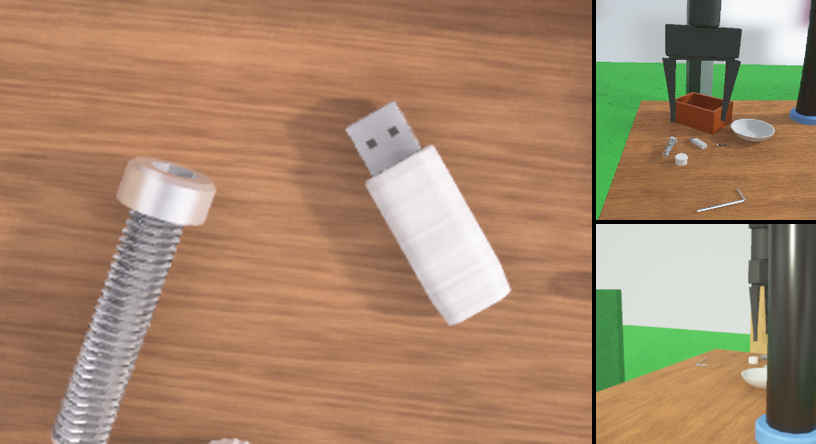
Distance (pixel (183, 320), the USB stick at pixel (427, 215)) (centimeters): 6.1
camera-to-USB stick at pixel (427, 215) distance (centimeters): 18.2
pixel (344, 319) observed depth (centimeters): 19.9
